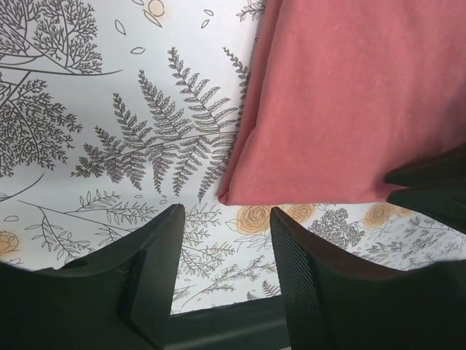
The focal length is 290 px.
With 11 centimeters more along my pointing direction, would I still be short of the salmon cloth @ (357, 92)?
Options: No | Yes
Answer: No
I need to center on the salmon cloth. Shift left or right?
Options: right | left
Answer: right
